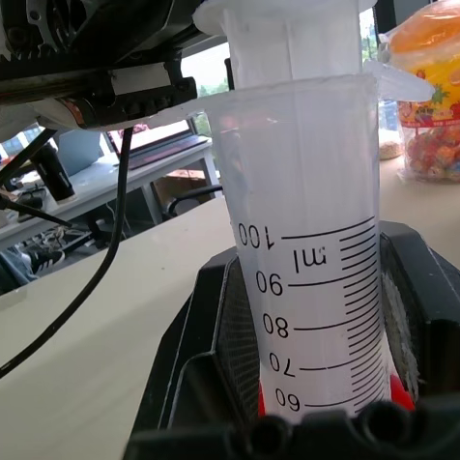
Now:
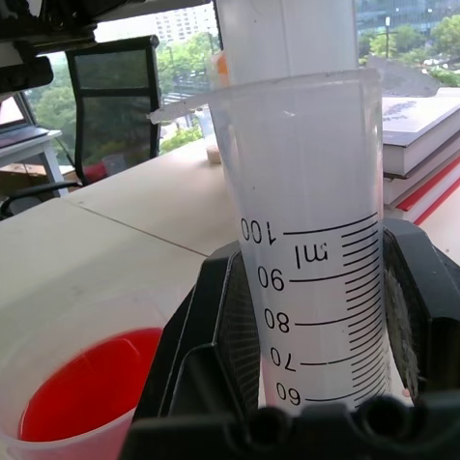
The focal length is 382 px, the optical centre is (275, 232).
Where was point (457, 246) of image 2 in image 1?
out of view
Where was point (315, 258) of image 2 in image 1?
moved
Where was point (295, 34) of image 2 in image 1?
moved
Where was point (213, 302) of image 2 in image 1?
on the gripper
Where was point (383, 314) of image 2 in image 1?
on the gripper
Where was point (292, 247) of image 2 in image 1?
moved
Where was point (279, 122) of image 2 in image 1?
moved
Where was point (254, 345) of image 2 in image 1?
on the gripper
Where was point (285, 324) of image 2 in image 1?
moved
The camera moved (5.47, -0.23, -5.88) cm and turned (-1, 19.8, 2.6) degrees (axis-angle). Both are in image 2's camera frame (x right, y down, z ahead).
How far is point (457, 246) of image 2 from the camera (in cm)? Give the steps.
Match in image 1: out of view, so can't triangulate
Depth ≈ 38.0 cm
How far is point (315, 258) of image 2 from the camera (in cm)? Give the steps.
Match in image 1: it moved, so can't triangulate
Depth ≈ 7.6 cm
